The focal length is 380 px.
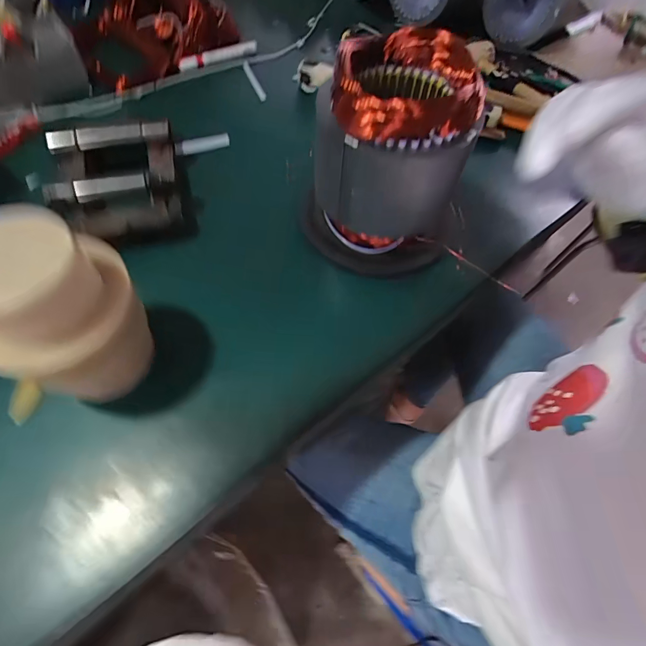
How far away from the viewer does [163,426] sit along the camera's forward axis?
0.347 m

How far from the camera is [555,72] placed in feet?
2.410

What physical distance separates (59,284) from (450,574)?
1.500 ft

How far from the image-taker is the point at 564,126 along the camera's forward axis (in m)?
0.237

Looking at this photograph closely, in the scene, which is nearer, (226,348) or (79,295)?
(79,295)

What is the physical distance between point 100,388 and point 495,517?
33.9 cm

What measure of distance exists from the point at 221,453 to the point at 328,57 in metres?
0.730

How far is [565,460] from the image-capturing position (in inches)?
8.83

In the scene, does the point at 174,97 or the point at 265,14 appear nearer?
the point at 174,97

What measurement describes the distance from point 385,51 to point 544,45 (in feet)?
2.096

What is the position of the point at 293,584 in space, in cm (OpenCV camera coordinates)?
(-7.3, 64.6, 92.6)

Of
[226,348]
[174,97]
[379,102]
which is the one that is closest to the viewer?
[379,102]

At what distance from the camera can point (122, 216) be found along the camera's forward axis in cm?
42.0

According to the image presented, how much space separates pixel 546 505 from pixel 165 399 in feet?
1.037

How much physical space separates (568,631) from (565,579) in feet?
0.075

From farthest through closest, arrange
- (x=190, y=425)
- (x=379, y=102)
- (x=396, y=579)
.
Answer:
(x=396, y=579)
(x=190, y=425)
(x=379, y=102)

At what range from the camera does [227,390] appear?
367mm

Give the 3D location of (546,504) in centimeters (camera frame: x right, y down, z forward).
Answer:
(13.4, 10.9, 22.6)

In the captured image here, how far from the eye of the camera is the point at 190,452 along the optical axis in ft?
1.091

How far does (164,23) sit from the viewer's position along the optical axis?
0.678 m

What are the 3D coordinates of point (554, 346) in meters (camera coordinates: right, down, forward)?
(0.376, 0.038, 0.608)

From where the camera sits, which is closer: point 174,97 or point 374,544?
point 374,544

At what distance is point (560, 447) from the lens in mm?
230
